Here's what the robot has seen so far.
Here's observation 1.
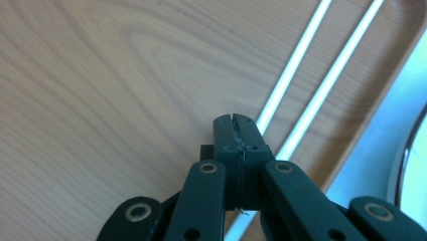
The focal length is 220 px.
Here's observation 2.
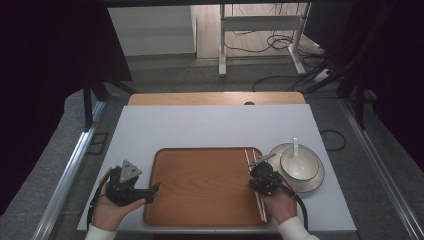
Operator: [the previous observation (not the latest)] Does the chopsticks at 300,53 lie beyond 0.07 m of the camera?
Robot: Yep.
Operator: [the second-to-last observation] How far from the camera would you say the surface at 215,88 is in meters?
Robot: 0.122 m.
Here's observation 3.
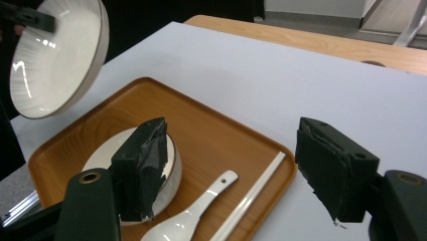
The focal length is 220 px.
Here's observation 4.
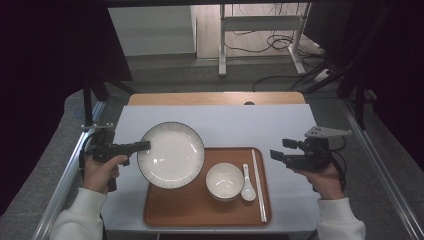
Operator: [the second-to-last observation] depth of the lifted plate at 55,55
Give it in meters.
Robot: 0.318 m.
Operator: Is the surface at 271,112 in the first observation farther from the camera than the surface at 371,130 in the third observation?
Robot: Nope.
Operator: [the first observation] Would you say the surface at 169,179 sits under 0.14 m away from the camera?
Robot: Yep.
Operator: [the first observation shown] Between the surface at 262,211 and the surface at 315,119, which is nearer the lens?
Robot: The surface at 262,211.
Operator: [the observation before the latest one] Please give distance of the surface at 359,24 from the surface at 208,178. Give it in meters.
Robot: 1.740 m.
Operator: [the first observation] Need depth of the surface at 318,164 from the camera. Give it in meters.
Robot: 0.113 m.
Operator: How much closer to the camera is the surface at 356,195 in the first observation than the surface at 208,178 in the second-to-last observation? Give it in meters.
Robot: 0.167 m.
